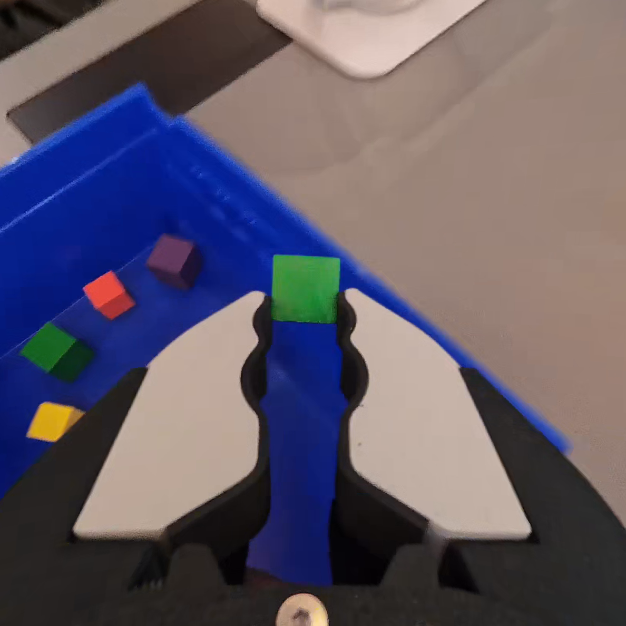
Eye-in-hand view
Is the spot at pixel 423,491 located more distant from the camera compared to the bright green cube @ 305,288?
No.
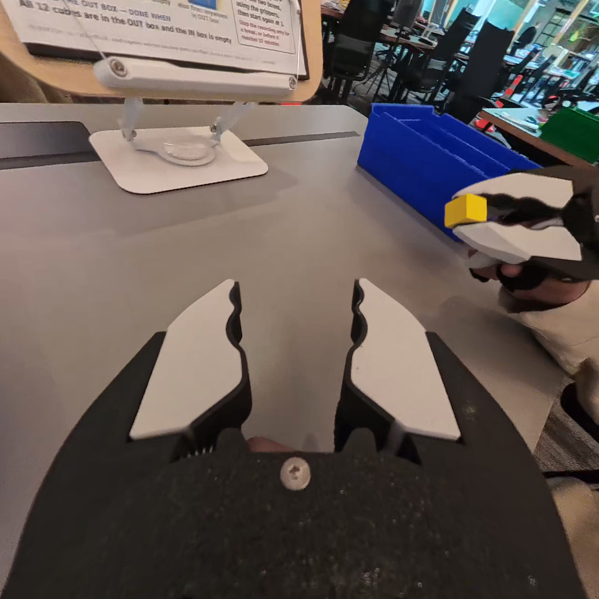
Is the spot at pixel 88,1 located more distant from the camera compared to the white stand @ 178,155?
No.
